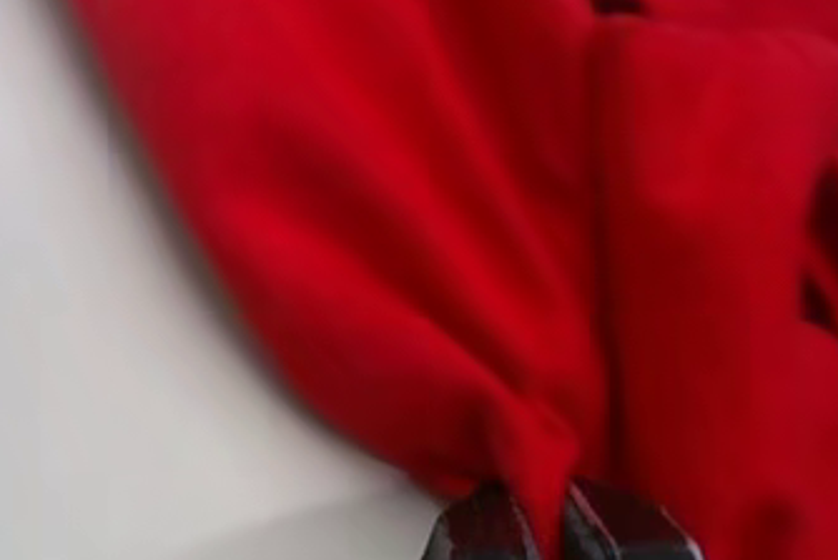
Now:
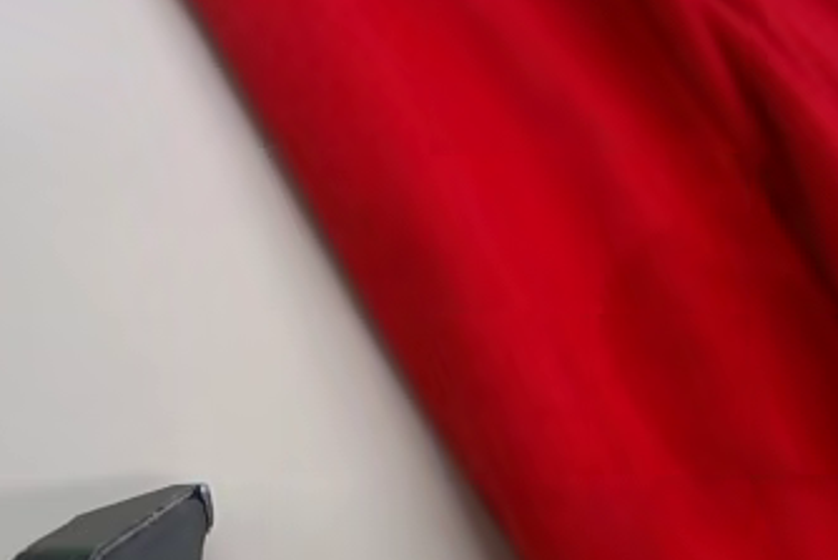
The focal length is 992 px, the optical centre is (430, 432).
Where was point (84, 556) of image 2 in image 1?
on the gripper
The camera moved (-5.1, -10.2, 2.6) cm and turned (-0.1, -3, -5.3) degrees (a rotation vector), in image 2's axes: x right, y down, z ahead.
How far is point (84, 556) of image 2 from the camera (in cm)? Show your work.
Same point in image 1: it moves with the camera, so can't triangulate
Depth by eye ≈ 7.2 cm
